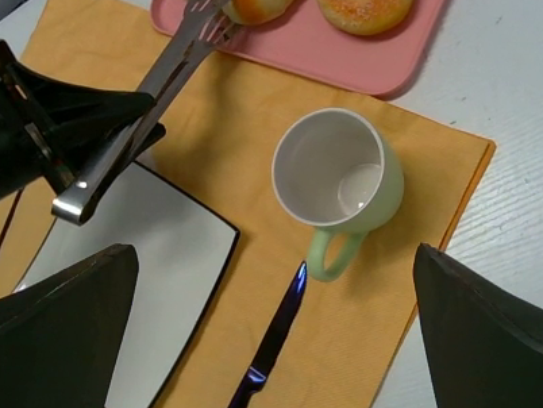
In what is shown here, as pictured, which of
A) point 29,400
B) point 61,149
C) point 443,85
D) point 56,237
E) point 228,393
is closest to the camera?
point 29,400

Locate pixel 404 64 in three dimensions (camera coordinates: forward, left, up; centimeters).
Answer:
(44.5, -11.4, 11.9)

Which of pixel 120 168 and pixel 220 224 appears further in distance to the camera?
pixel 220 224

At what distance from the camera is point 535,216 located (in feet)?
1.25

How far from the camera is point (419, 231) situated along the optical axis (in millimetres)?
416

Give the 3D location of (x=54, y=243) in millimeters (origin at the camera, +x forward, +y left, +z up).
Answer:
(575, 231, -43)

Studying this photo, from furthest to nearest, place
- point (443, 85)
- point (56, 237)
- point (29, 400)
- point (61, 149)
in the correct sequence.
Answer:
point (56, 237) → point (443, 85) → point (61, 149) → point (29, 400)

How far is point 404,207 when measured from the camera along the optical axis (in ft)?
1.39

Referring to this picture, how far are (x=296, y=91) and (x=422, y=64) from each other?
0.377ft

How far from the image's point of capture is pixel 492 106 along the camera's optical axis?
411 millimetres

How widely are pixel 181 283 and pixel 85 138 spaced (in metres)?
0.16

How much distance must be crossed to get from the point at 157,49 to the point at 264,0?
0.483 feet

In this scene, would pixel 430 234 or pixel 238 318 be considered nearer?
pixel 430 234

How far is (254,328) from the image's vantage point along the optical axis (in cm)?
46.6

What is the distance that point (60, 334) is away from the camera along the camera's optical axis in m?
0.10

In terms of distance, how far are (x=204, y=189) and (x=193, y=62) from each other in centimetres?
11.9

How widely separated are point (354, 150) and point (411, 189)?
0.06m

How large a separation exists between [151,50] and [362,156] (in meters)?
0.28

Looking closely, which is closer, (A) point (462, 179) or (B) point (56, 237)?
(A) point (462, 179)

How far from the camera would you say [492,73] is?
41.4 centimetres

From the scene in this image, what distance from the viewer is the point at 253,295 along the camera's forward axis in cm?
47.1

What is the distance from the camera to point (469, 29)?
0.43 meters

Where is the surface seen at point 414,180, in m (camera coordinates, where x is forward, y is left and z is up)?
(0.424, -0.116, 0.019)
